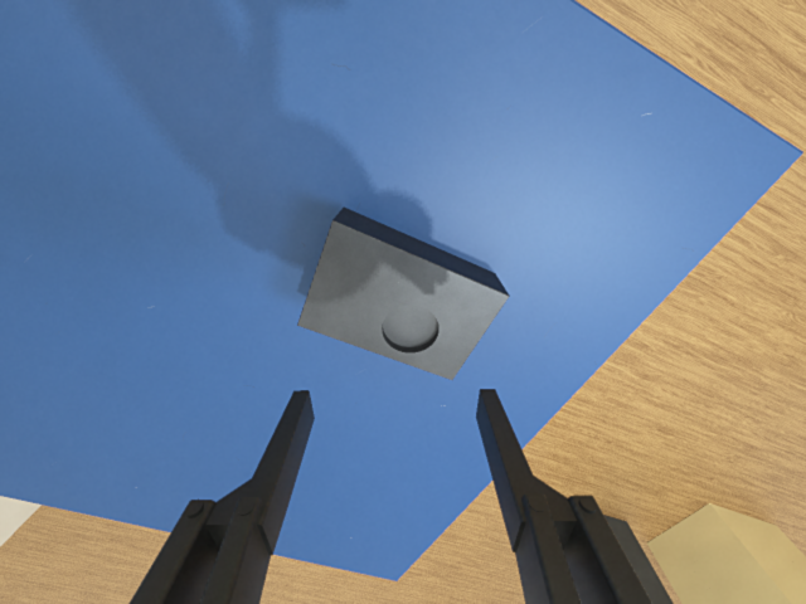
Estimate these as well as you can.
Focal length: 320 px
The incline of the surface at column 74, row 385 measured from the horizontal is 0°.
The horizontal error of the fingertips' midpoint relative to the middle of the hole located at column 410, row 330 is 2.1 centimetres.
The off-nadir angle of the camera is 28°.
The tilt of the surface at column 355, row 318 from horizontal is 0°.
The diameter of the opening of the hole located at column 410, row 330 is 4.2 centimetres.
